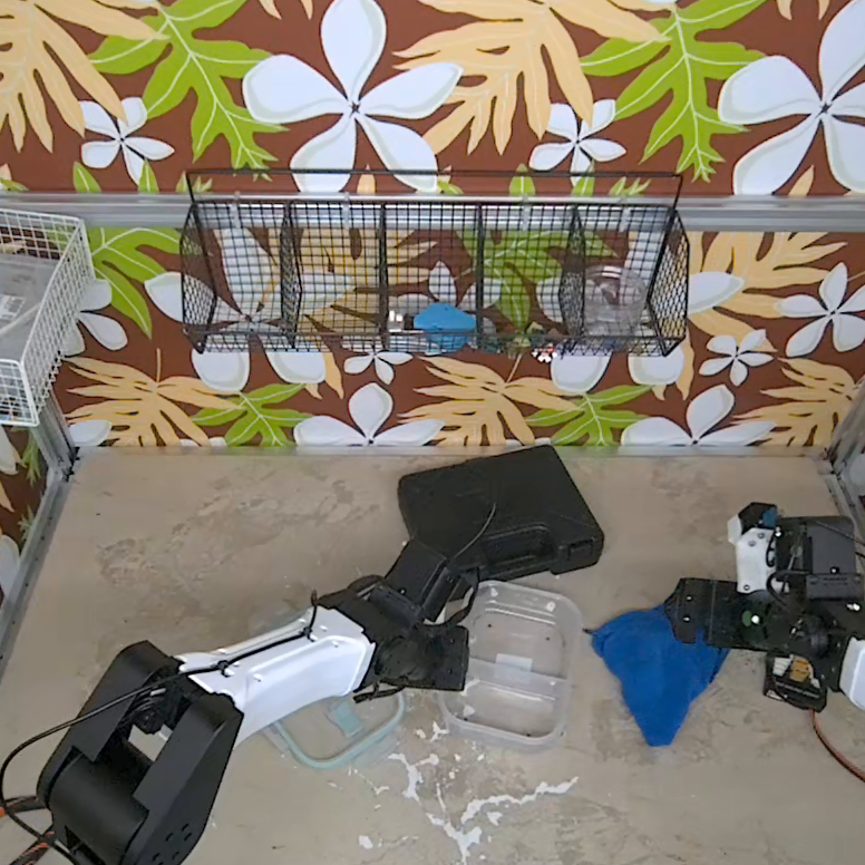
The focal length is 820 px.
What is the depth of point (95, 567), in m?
1.099
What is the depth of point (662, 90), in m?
0.861
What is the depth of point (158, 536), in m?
1.131
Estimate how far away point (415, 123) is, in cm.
88.1
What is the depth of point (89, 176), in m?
0.932
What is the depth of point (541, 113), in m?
0.874
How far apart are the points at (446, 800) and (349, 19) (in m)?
0.811
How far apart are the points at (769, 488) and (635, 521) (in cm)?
24.2
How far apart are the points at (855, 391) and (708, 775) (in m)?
0.626
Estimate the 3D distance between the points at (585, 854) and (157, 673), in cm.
55.0
